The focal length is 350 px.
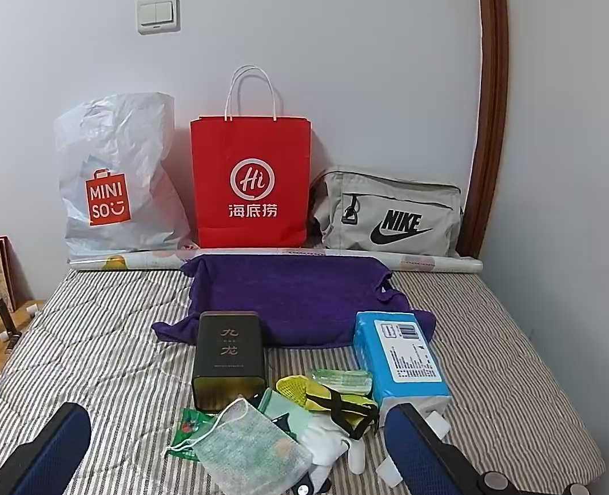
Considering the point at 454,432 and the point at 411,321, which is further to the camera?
the point at 411,321

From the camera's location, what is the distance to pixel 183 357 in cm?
44.1

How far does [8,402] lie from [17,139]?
25.66 inches

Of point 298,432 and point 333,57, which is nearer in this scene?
point 298,432

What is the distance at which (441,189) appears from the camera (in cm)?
77.0

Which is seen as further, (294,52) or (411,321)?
(294,52)

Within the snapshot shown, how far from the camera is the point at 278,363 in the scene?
1.495 feet

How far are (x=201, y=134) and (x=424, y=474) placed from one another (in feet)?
2.134

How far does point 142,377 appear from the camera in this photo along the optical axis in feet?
1.297

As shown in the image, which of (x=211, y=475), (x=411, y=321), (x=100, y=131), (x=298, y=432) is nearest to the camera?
(x=211, y=475)

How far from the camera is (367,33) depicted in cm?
70.3

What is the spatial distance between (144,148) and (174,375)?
411mm

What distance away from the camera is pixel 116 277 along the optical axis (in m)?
0.603

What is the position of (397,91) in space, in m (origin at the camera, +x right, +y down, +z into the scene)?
(0.234, -0.379, 0.773)

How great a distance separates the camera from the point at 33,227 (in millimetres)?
714

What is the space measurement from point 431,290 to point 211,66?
0.650 meters

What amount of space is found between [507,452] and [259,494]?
1.061 ft

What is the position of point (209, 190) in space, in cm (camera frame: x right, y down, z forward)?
(-18.5, -11.6, 67.3)

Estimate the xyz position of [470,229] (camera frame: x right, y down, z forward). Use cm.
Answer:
(47.7, -6.6, 93.0)

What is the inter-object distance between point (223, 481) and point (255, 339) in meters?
0.169

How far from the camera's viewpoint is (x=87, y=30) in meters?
0.566

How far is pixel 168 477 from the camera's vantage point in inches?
10.90

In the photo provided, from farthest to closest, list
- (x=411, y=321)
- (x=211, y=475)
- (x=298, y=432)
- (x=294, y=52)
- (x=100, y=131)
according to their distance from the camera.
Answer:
(x=294, y=52) > (x=100, y=131) > (x=411, y=321) > (x=298, y=432) > (x=211, y=475)
